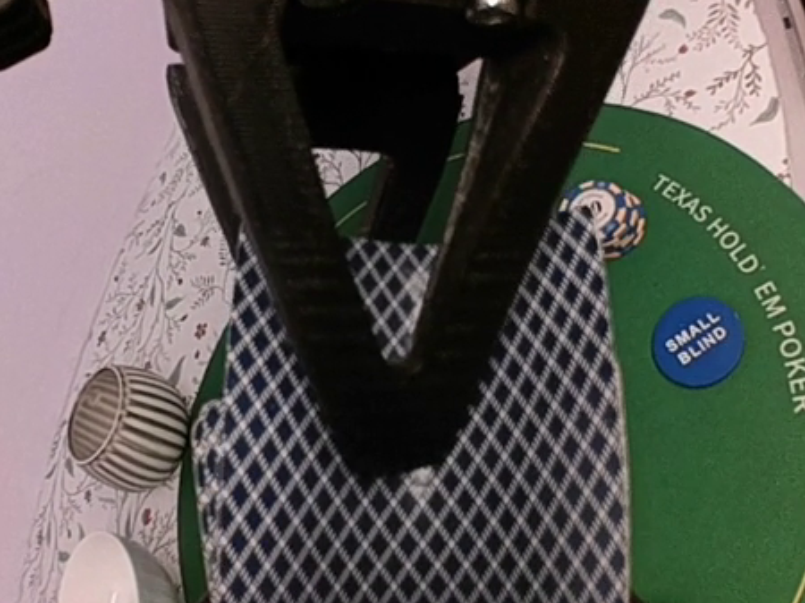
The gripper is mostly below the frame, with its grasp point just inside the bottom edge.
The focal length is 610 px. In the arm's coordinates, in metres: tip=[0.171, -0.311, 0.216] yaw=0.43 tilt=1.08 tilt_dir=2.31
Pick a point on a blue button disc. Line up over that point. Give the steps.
Blue button disc: pixel (698, 340)
Going straight down, the gripper lands at: (422, 597)
Offset right in the picture ~ 0.046 m
Offset up in the picture ~ 0.123 m
Picture right, in the arm's axes = (cos(yaw), sin(yaw)) = (cos(0.43), sin(0.43)) = (0.909, 0.417)
Picture up, in the arm's axes = (-sin(yaw), cos(yaw)) = (-0.417, 0.909)
Move = offset right * picture right + offset up * picture up = 0.046 * (0.909, 0.417) + 0.123 * (-0.417, 0.909) = (-0.009, 0.131) m
Target = tip + move = (0.171, -0.311) + (-0.009, 0.131) = (0.162, -0.180) m
Length of the move = sqrt((-0.009)**2 + 0.131**2) = 0.131 m
Lined up before moving (within 0.02 m)? 0.131 >= 0.02, so no
